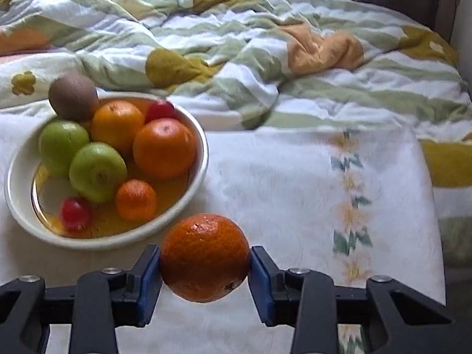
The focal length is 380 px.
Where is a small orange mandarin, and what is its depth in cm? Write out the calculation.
Position in the image: (205, 256)
Opposite edges: (160, 258), (249, 258)
Size in pixels = 249 − 160 = 89 px
True size ≈ 3.1 cm
Distance from the camera = focal length × true size ÷ size in pixels = 380 × 3.1 ÷ 89 = 13.2 cm
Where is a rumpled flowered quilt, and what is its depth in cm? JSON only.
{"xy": [197, 27], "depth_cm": 99.4}
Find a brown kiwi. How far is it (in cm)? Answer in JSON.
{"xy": [72, 96], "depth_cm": 36.0}
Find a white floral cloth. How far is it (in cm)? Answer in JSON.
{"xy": [298, 188], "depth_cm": 35.1}
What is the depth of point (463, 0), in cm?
95.5
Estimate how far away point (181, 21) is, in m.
1.04
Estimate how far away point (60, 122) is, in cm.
34.7
